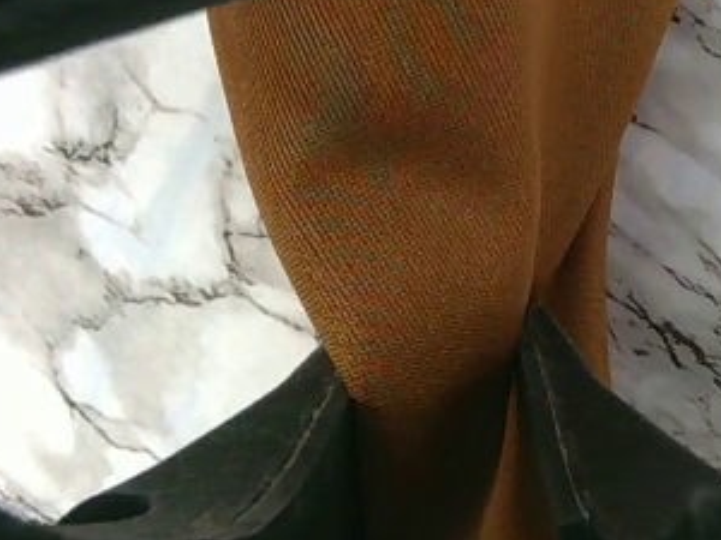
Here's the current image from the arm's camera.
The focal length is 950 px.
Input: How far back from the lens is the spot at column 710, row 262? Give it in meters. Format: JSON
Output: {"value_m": 0.137}
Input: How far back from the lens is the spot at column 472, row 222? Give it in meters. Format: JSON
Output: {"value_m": 0.105}
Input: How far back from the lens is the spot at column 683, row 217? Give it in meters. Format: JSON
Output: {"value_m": 0.137}
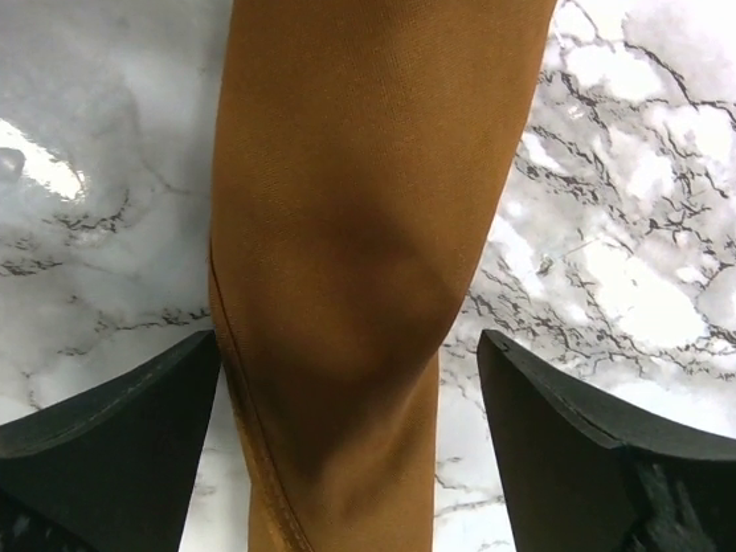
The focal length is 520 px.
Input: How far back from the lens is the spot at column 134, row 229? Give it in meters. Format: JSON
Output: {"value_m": 0.137}
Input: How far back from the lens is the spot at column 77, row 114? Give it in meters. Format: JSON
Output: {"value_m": 0.124}
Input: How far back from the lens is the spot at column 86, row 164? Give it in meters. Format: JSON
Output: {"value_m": 0.128}
